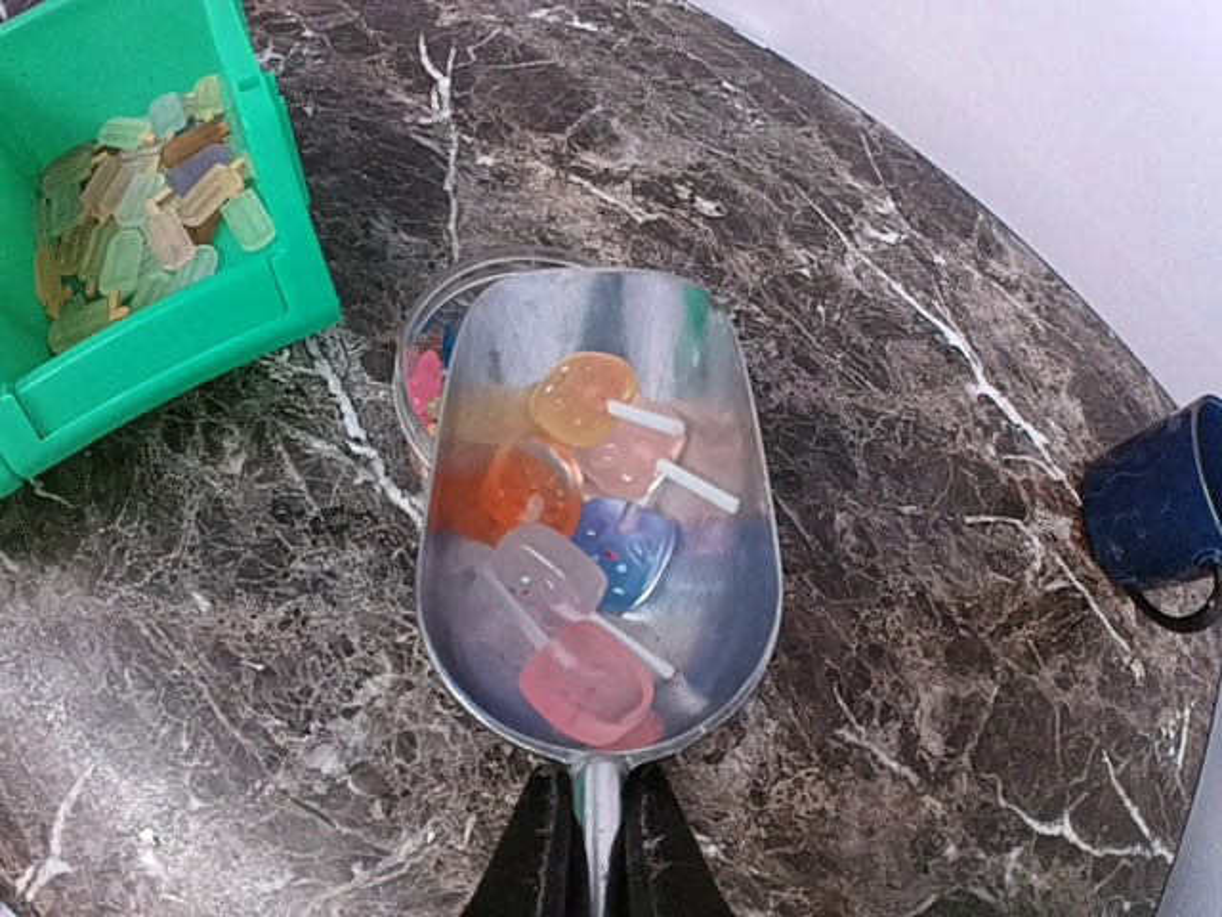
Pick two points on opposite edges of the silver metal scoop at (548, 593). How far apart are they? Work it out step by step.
Physical size ≈ 5.6 cm
Edge pixels: (419, 593), (779, 593)
Apparent size = 779 - 419 = 360 px
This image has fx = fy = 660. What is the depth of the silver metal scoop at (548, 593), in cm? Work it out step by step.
Depth = focal length * physical size / apparent size = 660 * 5.6 / 360 = 10.3 cm
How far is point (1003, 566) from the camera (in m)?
0.27
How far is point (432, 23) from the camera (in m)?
0.32
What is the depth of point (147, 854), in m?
0.16
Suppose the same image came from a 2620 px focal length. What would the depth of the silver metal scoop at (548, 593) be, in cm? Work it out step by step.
Depth = focal length * physical size / apparent size = 2620 * 5.6 / 360 = 40.8 cm
